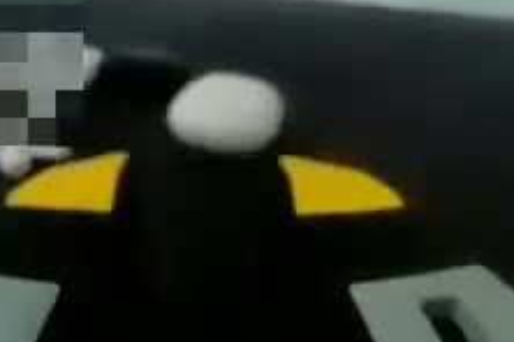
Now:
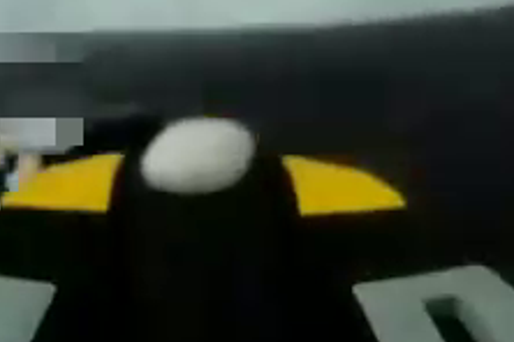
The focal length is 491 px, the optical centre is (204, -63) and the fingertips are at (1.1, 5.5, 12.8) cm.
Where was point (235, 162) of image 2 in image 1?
[266, 125]
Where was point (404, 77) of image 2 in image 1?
[426, 70]
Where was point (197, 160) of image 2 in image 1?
[227, 119]
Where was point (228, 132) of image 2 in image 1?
[258, 92]
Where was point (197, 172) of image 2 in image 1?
[228, 131]
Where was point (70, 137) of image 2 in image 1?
[87, 74]
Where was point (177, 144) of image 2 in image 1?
[205, 99]
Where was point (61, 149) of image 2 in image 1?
[77, 89]
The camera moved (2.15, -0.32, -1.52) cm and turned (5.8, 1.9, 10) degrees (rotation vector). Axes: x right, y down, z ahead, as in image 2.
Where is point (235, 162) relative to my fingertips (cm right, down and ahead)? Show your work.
In image 1: (266, 125)
Lens distortion: large, but it has little effect on this depth
With the camera's turn undone = (266, 125) rotated by (-5.8, -1.9, -10) degrees = (289, 170)
Disparity in x = 289 - 235 = 54 px
Pixels from centre = 289 - 204 = 85 px
Depth = (focal length * move right - pixels from centre * move ahead) / disparity = (491 * 2.15 - 85 * (-1.52)) / 54 = (1055.65 - (-129.2)) / 54 = 1184.85 / 54 = 21.9 cm
Right of the camera ~ 1.5 cm
Down from the camera ~ 10.9 cm
Offset = (right, down, depth) - fingertips = (1.5, 10.9, 21.9) - (1.1, 5.5, 12.8) = (0.4, 5.4, 9.1) cm
Between the fingers? no
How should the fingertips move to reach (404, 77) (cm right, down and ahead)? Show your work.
In image 1: (426, 70)
Lens distortion: too large to triangulate
Estimated depth ~ 33.4 cm
Right of the camera ~ 14.9 cm
Down from the camera ~ 10.5 cm
Offset = (right, down, depth) - fingertips = (14.9, 10.5, 33.4) - (1.1, 5.5, 12.8) = (13.8, 5.0, 20.6) cm
Between the fingers? no
